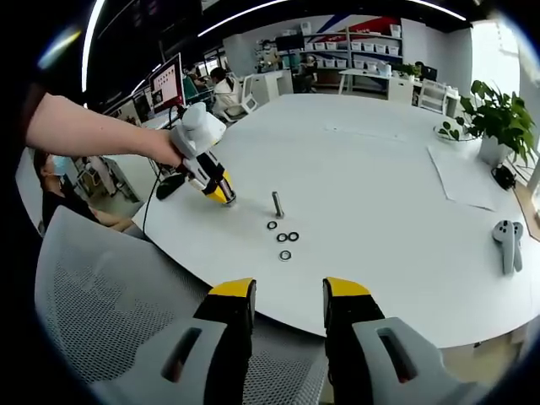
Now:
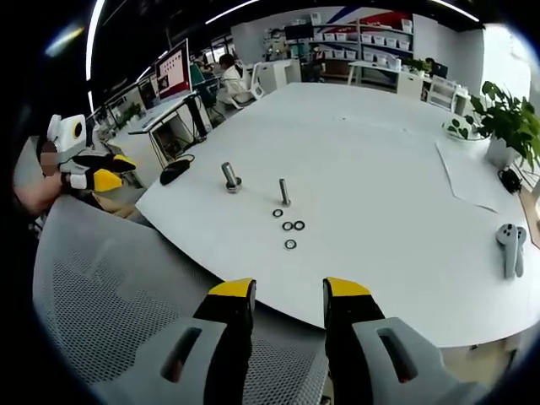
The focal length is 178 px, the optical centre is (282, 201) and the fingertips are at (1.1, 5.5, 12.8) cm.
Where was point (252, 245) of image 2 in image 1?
[248, 256]
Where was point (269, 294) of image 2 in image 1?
[267, 303]
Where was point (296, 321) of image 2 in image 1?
[294, 330]
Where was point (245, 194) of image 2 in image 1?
[239, 207]
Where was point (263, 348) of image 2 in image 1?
[262, 356]
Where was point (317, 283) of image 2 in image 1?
[314, 291]
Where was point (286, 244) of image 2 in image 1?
[281, 255]
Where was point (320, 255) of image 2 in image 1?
[315, 263]
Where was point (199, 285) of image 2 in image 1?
[196, 297]
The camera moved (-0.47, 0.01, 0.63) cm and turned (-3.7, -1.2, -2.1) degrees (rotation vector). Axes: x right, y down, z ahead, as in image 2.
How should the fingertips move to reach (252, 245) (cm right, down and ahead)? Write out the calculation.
In image 1: (248, 256)
Lens distortion: small
With the camera's turn undone = (248, 256) rotated by (3.7, 1.2, 2.1) degrees = (251, 242)
Disparity in y = 242 - 245 = -3 px, too small to triangulate
Estimated depth ~ 28.9 cm
Right of the camera ~ -5.0 cm
Down from the camera ~ 7.3 cm
Offset = (right, down, depth) - fingertips = (-5.0, 7.3, 28.9) - (1.1, 5.5, 12.8) = (-6.1, 1.8, 16.1) cm
Would the fingertips close on that exact spot? no
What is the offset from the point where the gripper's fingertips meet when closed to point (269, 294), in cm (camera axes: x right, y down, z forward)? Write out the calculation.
In image 1: (267, 303)
Lens distortion: too large to triangulate
Estimated depth ~ 23.0 cm
Right of the camera ~ -1.9 cm
Down from the camera ~ 13.3 cm
Offset = (right, down, depth) - fingertips = (-1.9, 13.3, 23.0) - (1.1, 5.5, 12.8) = (-3.0, 7.8, 10.2) cm
Would the fingertips close on that exact spot? no
